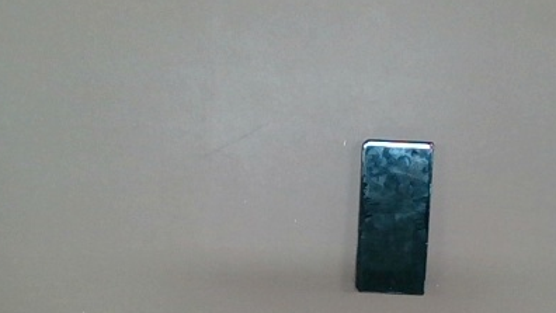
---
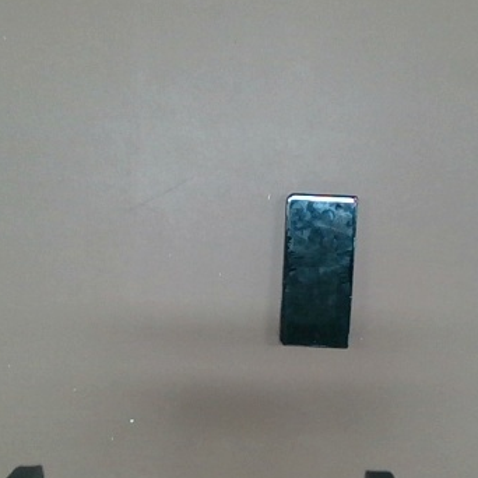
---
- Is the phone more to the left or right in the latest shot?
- Right
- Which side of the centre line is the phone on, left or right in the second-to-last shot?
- Right
